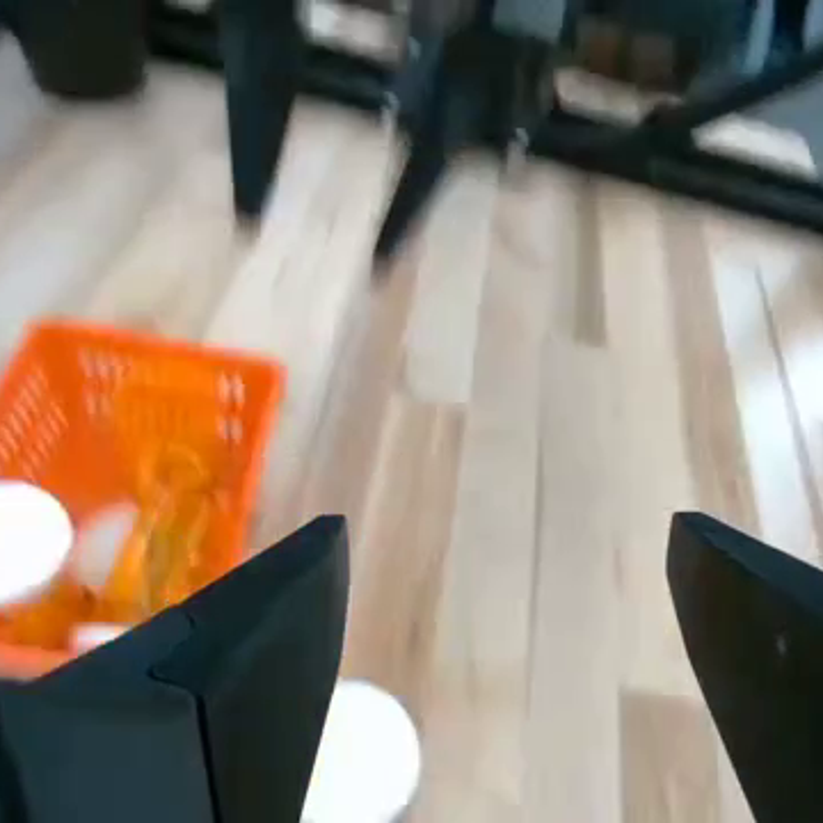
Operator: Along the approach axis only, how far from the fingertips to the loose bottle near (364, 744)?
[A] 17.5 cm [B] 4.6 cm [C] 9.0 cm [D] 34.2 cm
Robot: [C]
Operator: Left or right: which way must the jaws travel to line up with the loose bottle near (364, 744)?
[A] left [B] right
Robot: [A]
